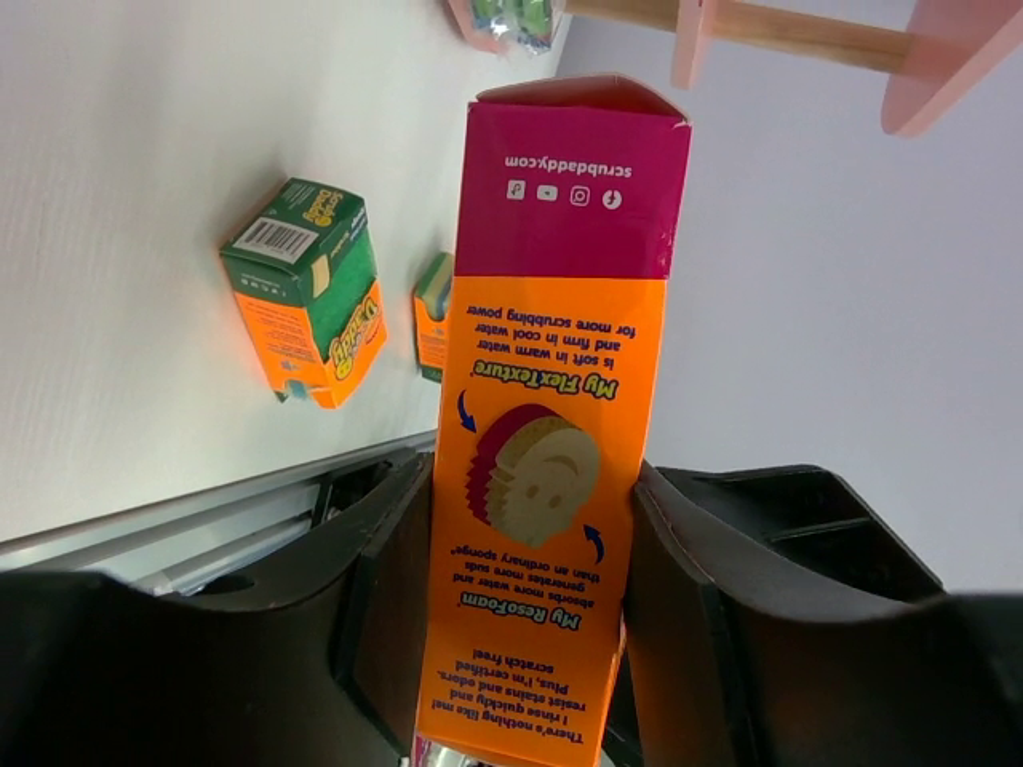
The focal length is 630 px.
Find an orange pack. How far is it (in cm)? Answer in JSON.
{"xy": [573, 176], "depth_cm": 10.9}
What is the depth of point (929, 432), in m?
0.790
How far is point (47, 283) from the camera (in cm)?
23.3
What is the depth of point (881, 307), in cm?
79.3
